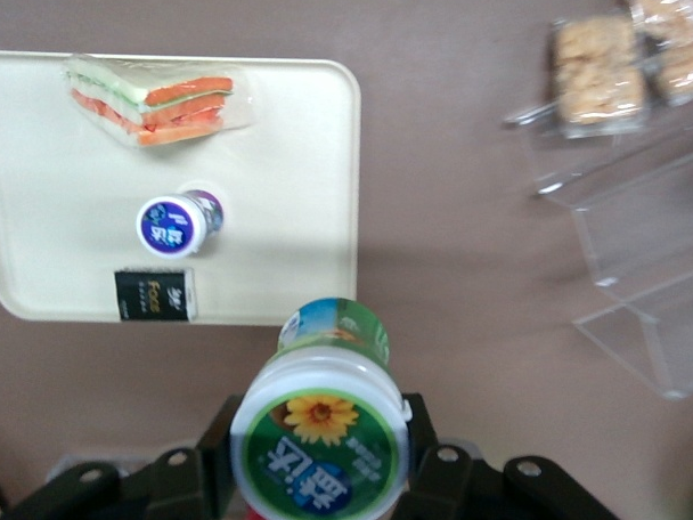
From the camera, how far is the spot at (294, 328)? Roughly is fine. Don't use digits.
seven inches
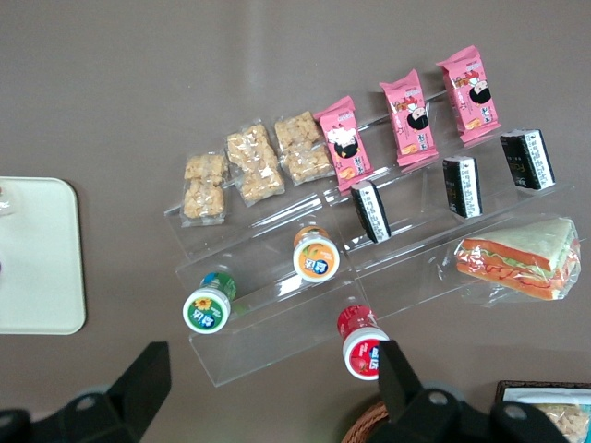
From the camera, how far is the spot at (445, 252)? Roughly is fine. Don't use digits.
twenty-three inches
